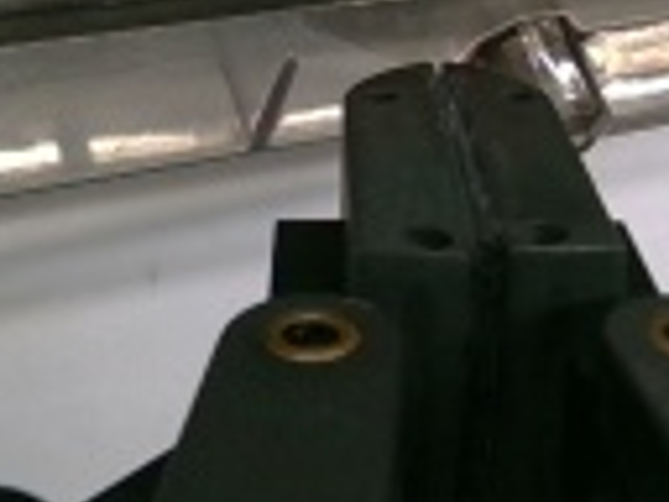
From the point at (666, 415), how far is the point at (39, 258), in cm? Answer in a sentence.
The direct distance between the point at (666, 415) and the point at (39, 258) works out to 12.4 centimeters.

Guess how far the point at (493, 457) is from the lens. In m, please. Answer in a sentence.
The camera is separated from the point at (493, 457) by 0.088 meters.

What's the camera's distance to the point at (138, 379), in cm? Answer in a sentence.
The estimated depth of the point at (138, 379) from the camera is 17.1 centimeters.

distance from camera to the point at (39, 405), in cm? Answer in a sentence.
From where the picture was taken, the point at (39, 405) is about 16.6 centimeters away.

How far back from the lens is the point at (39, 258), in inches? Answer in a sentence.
The point at (39, 258) is at a depth of 6.9 inches.

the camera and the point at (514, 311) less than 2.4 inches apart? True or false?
false

